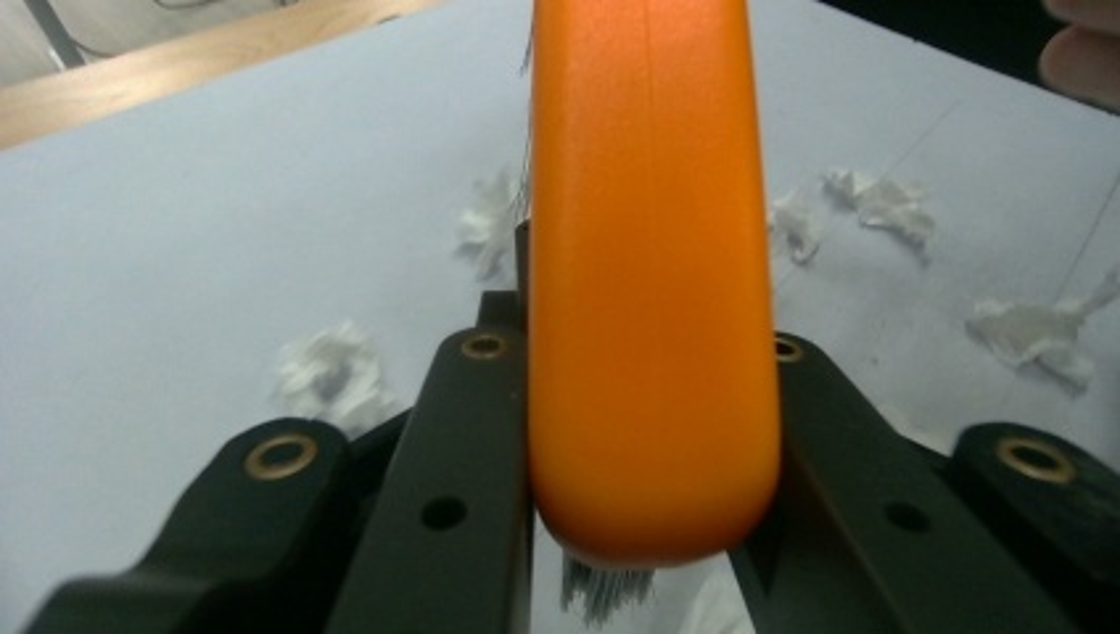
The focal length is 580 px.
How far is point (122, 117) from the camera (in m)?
0.28
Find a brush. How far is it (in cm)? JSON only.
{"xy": [648, 278], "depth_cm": 6.7}
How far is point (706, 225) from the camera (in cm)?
6.8
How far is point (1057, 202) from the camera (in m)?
0.30
